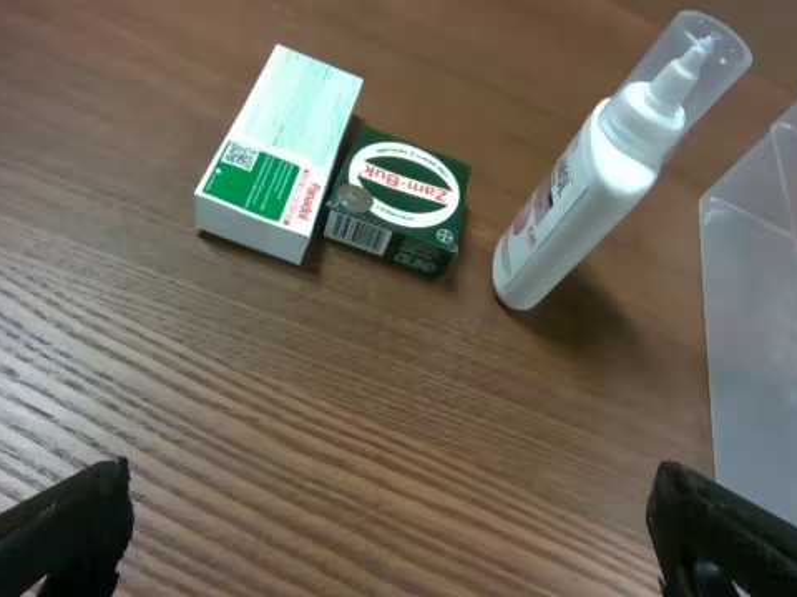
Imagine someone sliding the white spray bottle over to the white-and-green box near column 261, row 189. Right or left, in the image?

left

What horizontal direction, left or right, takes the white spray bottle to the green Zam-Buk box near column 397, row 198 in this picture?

left

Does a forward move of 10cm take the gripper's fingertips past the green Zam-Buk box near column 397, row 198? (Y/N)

N

